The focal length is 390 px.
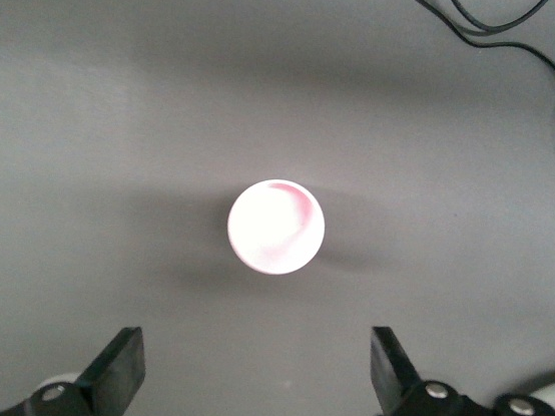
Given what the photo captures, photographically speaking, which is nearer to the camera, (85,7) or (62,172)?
(85,7)

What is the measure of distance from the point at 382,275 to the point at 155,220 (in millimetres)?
240

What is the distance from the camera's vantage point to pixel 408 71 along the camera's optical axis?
0.360m

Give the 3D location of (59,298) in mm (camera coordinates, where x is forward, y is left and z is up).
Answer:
(429, 243, -101)

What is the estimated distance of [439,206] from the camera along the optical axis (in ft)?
1.240

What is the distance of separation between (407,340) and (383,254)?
96mm

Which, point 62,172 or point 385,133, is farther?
point 62,172

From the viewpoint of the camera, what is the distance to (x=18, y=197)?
0.414 m

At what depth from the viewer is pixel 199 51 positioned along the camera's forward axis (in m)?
0.373

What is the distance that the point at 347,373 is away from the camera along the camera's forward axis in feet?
1.359

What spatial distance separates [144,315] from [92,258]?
8.4cm

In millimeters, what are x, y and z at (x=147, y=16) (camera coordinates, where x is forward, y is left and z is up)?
(372, 126, 186)

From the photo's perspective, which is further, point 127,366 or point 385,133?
point 385,133

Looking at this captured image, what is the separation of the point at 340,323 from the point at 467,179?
0.191 m

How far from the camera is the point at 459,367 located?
40.2 cm

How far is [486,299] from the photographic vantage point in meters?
0.388

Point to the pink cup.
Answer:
(274,227)

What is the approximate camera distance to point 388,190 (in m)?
0.379
